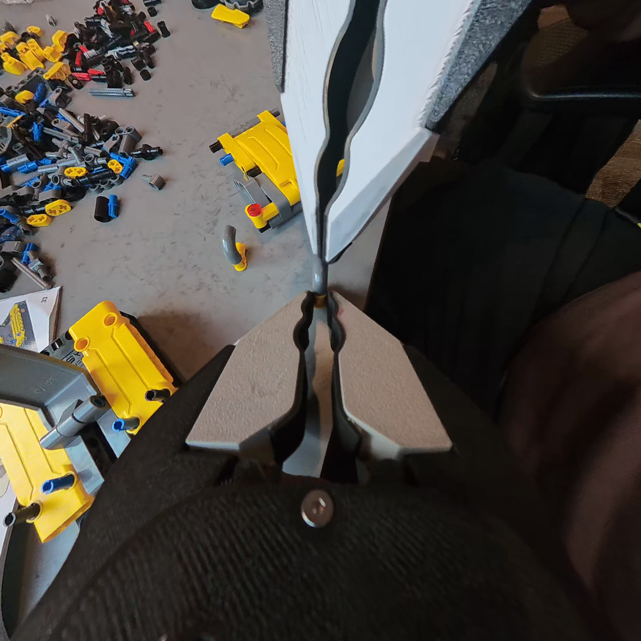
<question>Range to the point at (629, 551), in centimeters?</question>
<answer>11.3 cm</answer>
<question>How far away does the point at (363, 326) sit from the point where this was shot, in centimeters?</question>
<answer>10.5 cm</answer>
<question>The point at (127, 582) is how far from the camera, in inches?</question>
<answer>1.6 in</answer>
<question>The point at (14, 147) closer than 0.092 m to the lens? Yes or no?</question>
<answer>no</answer>
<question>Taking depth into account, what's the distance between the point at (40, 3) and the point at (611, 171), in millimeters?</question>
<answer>1337 mm</answer>
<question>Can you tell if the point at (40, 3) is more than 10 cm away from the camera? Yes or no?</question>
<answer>yes</answer>
